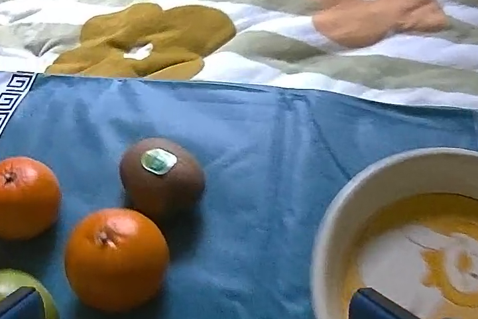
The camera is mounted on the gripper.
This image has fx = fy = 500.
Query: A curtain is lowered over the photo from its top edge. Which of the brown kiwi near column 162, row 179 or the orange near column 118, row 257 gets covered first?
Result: the brown kiwi
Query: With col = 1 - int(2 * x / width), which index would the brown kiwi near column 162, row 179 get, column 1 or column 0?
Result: column 1
